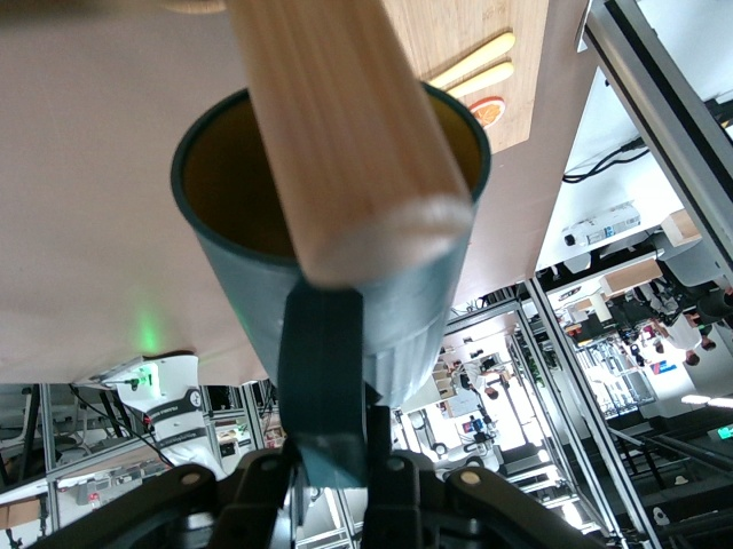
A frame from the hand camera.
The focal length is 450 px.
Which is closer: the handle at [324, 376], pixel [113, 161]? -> the handle at [324, 376]
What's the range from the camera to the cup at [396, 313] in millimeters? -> That's 112 mm.
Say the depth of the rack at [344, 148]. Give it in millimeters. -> Somewhere near 104 mm.
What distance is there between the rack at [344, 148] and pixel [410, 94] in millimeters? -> 22 mm
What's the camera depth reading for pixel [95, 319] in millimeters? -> About 754 mm from the camera.
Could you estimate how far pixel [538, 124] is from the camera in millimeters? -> The camera is 625 mm from pixel [538, 124].
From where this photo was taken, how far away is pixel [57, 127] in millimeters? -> It's 375 mm away.
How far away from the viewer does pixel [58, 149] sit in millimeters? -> About 396 mm from the camera.
